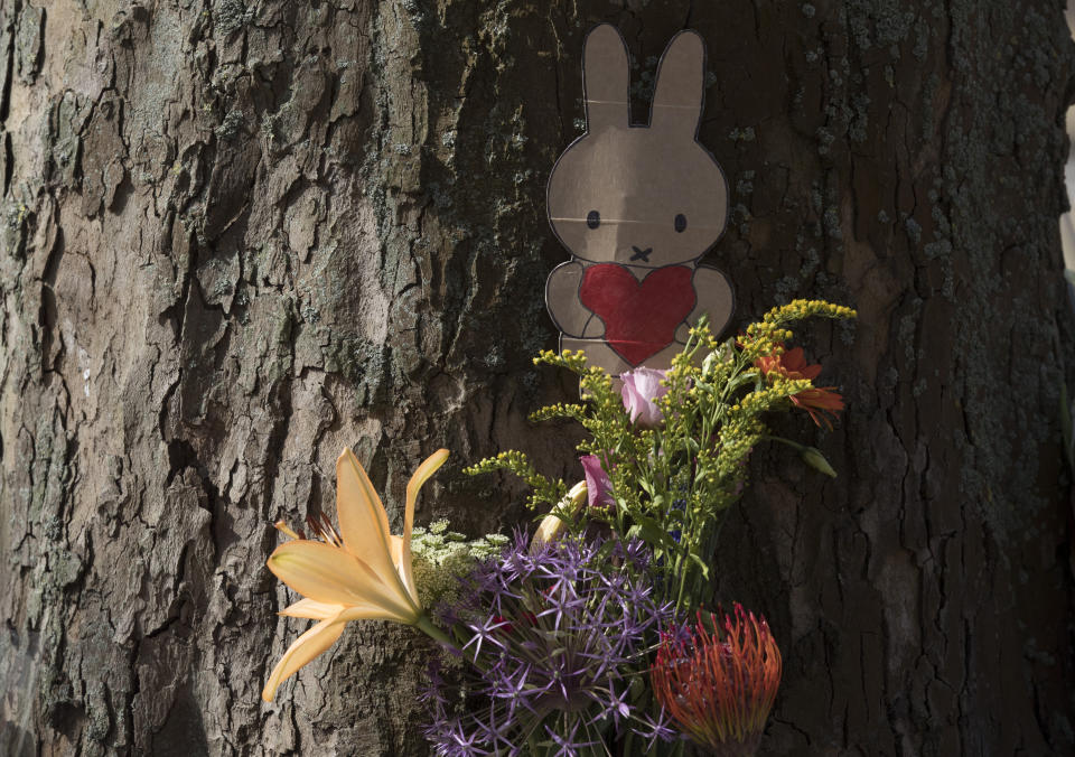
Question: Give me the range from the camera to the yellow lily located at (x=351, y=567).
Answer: Its depth is about 68.6 centimetres.

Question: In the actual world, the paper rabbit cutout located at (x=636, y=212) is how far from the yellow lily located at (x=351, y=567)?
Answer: It's about 27.2 centimetres.

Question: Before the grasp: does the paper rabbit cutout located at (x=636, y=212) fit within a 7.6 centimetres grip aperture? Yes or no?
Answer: No.

